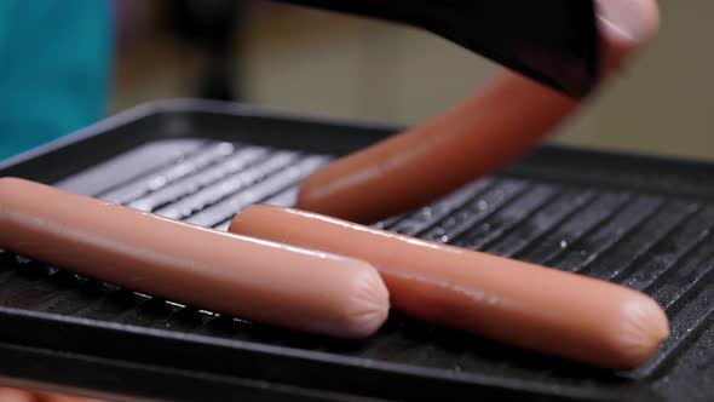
**Question:** What's the camera's distance to the sausage near (483, 289)? Use centimeters. Digits only.
**Answer:** 51.0

**Question:** Which has the larger depth value, the point at (466, 285) or the point at (387, 216)?
**Answer:** point at (387, 216)

**Question:** Depth to the point at (85, 292), please. Use centimeters. Digits only.
**Answer:** 56.1

**Question:** Give me the range from the camera to the point at (482, 314). Use centimeters. Digits only.
**Answer:** 51.0

